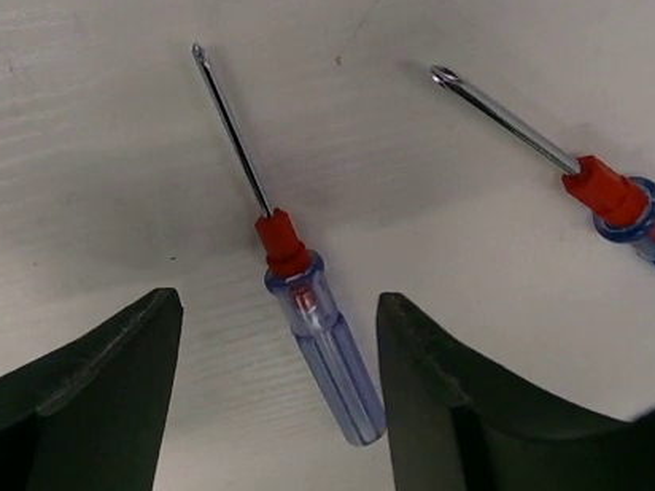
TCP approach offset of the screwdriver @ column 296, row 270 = 0.4 in
